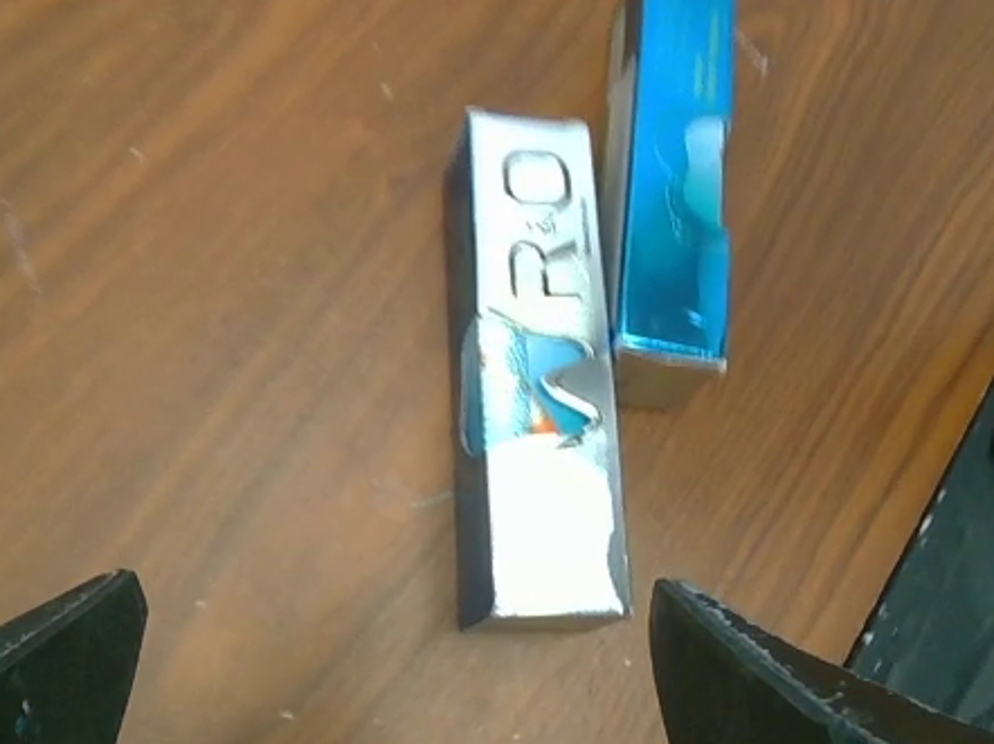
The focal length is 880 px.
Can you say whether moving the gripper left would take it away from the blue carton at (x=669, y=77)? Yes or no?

yes

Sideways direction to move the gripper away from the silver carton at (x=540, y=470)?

left

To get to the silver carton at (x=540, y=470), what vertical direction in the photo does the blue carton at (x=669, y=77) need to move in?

down

